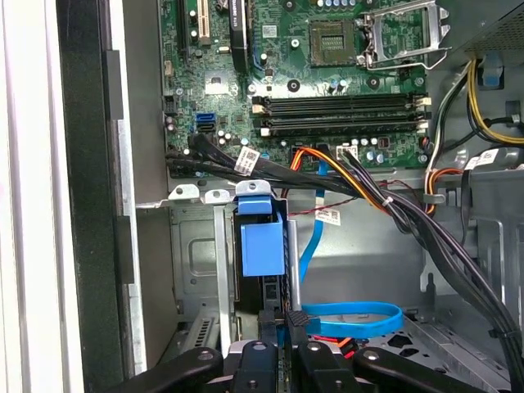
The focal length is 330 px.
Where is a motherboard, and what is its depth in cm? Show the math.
Pixel: (266, 75)
Opposite edges: (163, 84), (425, 84)
Size in the image = 425 - 163 = 262 px
Physical size: about 24.6 cm
Depth = focal length * physical size / size in the image = 330 * 24.6 / 262 = 31.0 cm
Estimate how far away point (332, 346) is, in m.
0.119
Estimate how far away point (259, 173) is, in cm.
23.9
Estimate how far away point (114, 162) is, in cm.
14.8
